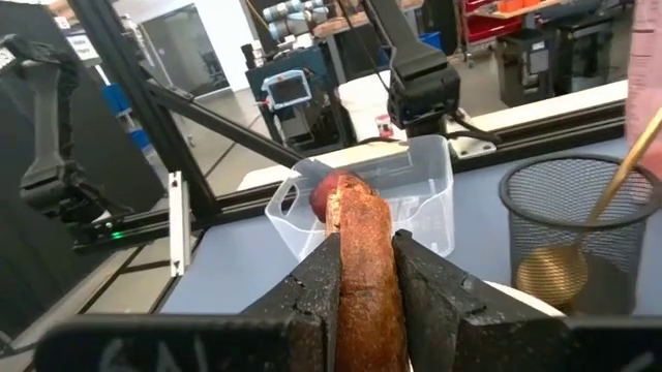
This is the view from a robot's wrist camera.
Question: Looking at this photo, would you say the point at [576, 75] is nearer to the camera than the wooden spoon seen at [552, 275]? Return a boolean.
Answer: false

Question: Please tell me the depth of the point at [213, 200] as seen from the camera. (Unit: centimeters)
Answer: 53.1cm

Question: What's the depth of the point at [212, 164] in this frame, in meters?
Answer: 3.428m

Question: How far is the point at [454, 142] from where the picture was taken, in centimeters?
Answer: 47.8cm

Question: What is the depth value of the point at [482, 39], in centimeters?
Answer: 335.2cm

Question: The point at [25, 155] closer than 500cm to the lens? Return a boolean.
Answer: true

